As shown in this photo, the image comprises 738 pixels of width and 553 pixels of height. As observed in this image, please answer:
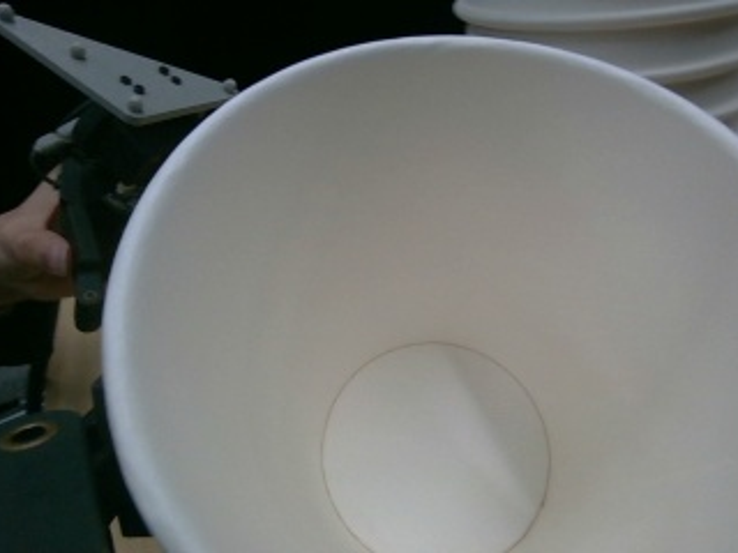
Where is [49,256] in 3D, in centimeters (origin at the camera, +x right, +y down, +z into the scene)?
(-15.5, -1.0, 25.4)

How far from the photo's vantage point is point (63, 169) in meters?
0.24

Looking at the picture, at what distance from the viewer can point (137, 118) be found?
227mm

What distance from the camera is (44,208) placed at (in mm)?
262

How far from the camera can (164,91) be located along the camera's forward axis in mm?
241

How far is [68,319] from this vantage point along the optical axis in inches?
18.04

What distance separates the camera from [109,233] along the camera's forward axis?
23.5 cm

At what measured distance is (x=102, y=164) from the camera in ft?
0.79

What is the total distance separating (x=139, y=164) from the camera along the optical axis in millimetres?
240

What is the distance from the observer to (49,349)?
40.5 centimetres
